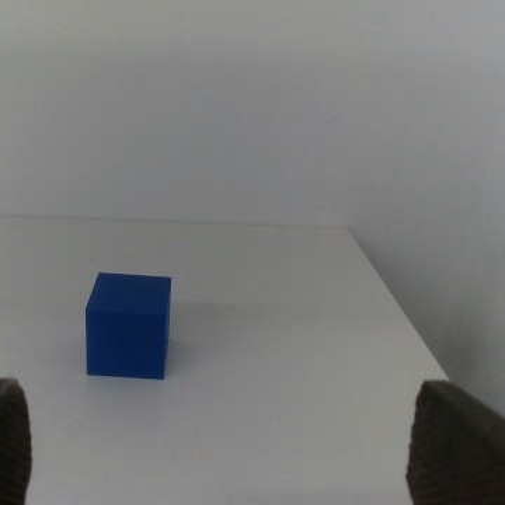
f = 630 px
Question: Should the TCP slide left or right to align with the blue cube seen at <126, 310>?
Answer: Left, judging by the image.

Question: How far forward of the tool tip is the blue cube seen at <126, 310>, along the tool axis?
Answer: Estimated 25.6 centimeters.

